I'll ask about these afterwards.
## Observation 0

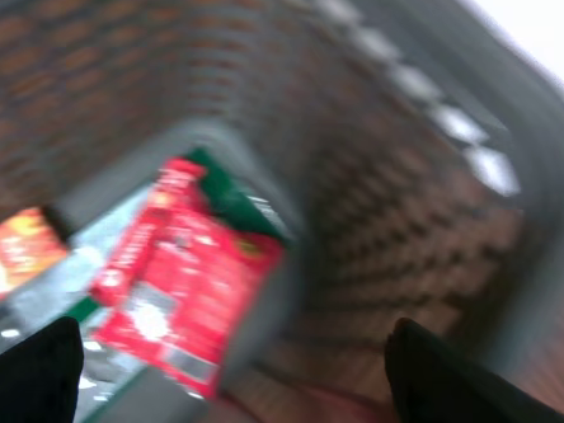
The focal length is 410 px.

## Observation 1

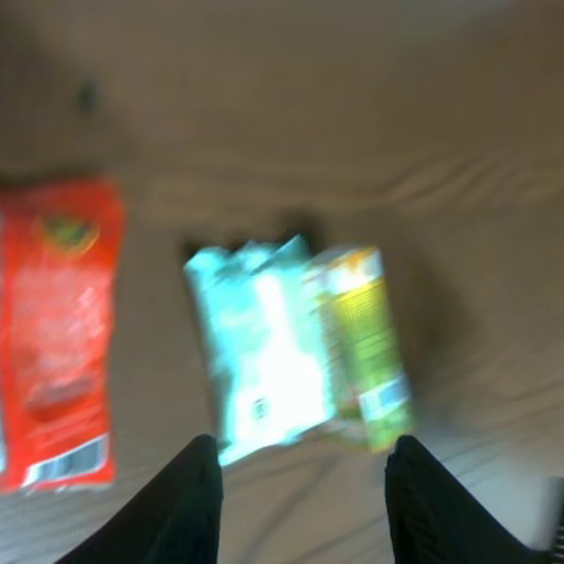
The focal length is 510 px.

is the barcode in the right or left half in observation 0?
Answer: Left
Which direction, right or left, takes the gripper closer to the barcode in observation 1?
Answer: Left
